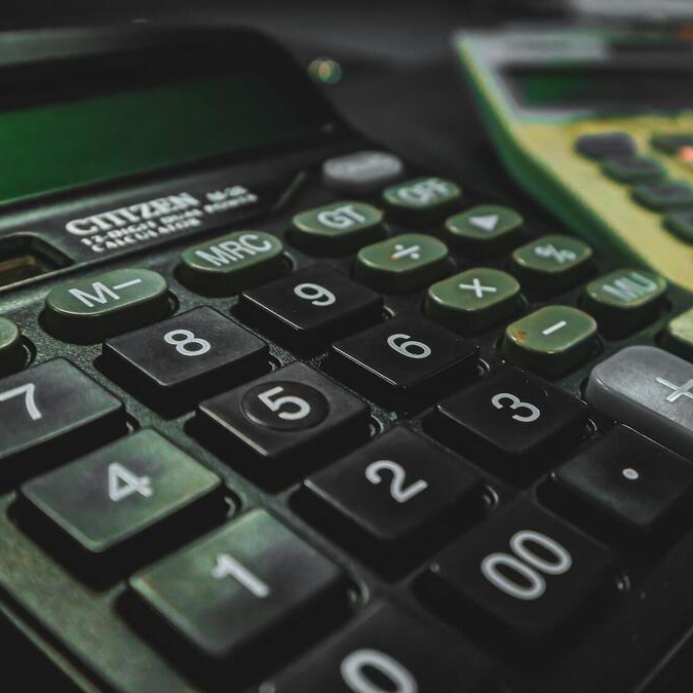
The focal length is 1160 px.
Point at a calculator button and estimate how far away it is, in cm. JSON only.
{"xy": [243, 587], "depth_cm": 9.1}
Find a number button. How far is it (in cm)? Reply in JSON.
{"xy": [387, 658], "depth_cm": 8.9}
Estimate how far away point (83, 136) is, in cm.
15.4
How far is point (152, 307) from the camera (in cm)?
12.5
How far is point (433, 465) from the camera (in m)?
0.106
